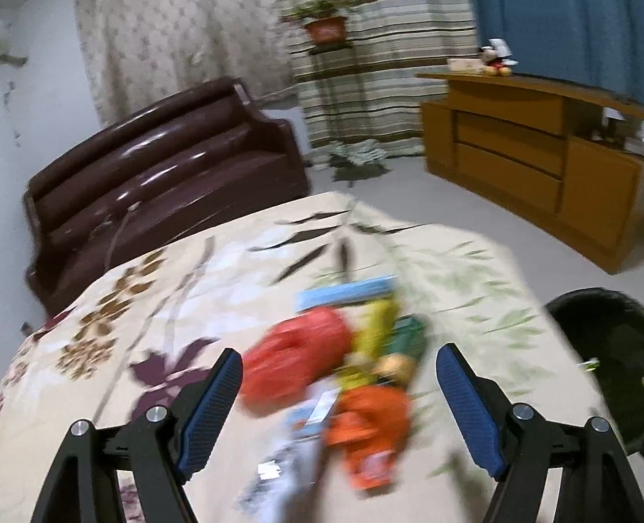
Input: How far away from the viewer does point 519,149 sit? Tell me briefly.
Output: It's 3.5 feet away.
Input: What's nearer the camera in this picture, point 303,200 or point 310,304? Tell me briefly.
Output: The nearer one is point 310,304.
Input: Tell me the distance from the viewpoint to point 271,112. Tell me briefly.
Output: 7.2 feet from the camera.
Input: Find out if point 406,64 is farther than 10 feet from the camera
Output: No
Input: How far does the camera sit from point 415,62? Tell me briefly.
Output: Approximately 5.5 feet.
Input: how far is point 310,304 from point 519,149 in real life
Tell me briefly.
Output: Just about 4.3 feet.
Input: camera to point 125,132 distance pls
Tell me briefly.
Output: 5.3 feet, roughly.
